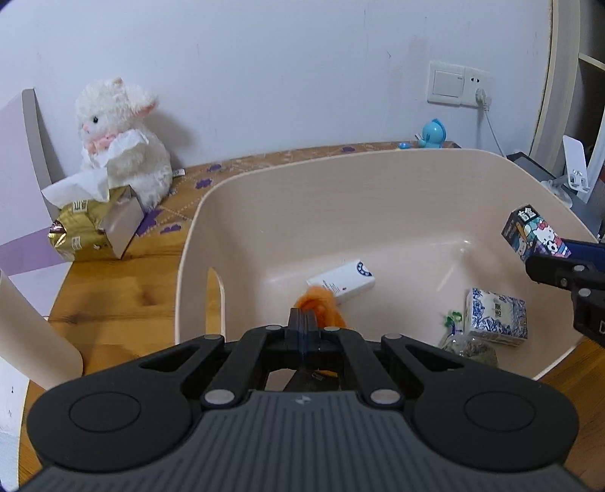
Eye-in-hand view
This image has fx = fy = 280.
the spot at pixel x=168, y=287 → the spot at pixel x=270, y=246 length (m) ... 0.13
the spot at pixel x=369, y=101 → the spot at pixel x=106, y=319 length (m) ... 0.55
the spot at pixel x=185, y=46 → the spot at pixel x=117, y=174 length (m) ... 0.24
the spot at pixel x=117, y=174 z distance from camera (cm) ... 34
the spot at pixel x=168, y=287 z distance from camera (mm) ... 291
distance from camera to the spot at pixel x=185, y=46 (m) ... 0.35
